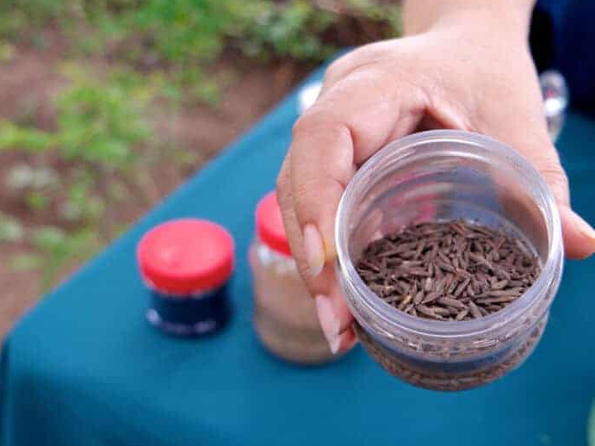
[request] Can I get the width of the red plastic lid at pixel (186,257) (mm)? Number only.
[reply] 39
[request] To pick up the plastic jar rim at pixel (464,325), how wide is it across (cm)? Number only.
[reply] 7.0
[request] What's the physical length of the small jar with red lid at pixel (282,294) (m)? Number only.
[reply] 0.066
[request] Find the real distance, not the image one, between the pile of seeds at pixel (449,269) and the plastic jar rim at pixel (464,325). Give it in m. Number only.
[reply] 0.044
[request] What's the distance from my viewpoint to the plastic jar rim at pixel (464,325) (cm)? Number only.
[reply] 34.6
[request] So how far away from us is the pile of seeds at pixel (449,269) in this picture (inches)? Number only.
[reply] 15.3
